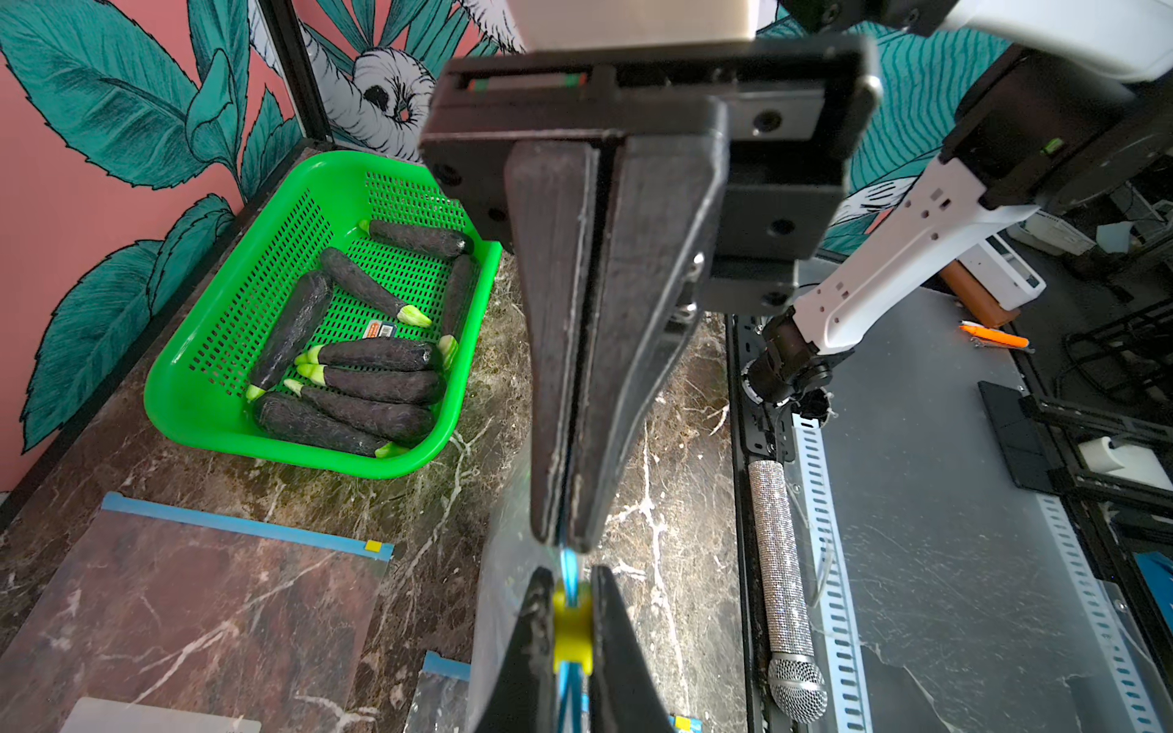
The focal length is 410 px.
Ignoring left and right, is the green basket at (344, 187) up or down from the dark eggplant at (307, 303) in the picture?
up
Is the green basket at (344, 187) too wide to grasp if the fingers open to 0.5 m? (Y/N)
N.
Which lateral direction should the green basket at (344, 187) be displaced in so that it is horizontally centred in the frame, the camera remaining stationary?
right
If we moved the dark eggplant instead of the camera, which way sideways would it need to go to be horizontally centred in the photo?
right
